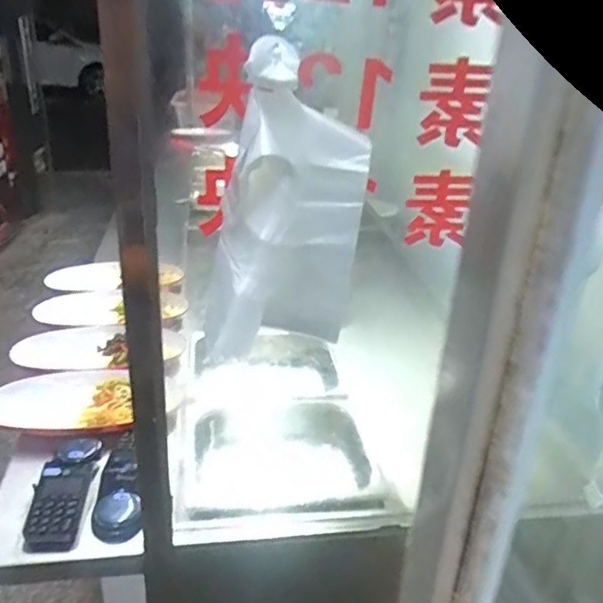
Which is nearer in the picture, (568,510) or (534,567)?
(568,510)

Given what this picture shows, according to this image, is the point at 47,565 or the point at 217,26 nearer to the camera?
the point at 217,26

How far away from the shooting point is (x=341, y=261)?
625 mm

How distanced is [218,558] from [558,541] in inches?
26.53

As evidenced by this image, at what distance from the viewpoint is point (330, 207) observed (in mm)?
577

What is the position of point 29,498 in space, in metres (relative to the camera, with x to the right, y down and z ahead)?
(-0.400, 0.289, 0.872)

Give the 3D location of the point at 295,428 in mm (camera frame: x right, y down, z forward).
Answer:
(-12, 257, 1204)

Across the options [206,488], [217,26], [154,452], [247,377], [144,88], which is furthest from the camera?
[247,377]

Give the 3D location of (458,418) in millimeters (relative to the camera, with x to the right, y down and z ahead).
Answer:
(69, 51, 260)

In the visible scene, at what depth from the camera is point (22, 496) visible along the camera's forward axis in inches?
34.44

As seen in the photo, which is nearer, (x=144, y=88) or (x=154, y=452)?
(x=144, y=88)

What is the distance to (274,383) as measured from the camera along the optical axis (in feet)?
4.491

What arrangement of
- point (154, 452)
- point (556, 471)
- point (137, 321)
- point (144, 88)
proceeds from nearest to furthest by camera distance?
point (144, 88)
point (137, 321)
point (154, 452)
point (556, 471)

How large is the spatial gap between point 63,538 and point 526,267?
80.2cm

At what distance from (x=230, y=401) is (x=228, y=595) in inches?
18.49

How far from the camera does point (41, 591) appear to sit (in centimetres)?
159.7

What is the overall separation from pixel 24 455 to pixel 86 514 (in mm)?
192

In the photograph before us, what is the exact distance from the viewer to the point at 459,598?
27.8 centimetres

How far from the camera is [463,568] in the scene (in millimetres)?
272

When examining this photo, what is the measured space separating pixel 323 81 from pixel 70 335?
88.4cm

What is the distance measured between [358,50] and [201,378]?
0.876 meters

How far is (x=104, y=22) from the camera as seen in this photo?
1.674 feet

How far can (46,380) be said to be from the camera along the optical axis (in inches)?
44.00
